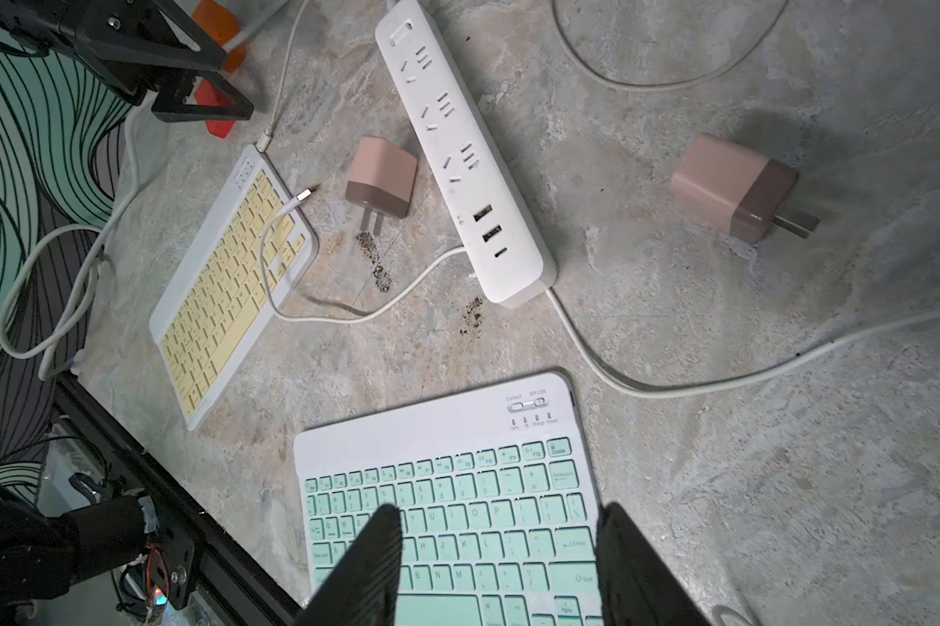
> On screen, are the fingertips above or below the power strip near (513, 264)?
below
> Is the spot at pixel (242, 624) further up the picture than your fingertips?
no
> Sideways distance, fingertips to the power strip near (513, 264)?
0.012 metres right
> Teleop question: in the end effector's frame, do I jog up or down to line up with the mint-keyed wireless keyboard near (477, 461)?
down
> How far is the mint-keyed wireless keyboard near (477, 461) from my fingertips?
0.173 metres
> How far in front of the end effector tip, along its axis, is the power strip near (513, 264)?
0.154 metres
